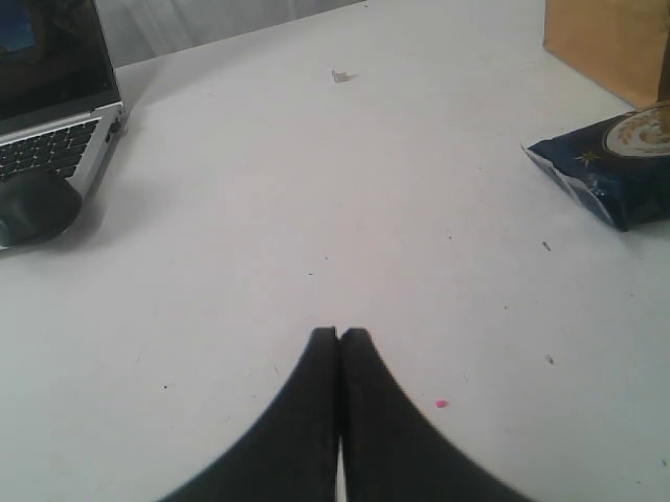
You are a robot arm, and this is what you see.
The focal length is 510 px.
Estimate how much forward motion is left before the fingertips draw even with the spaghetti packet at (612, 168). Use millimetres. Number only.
189
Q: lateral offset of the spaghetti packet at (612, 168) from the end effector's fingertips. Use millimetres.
right: 158
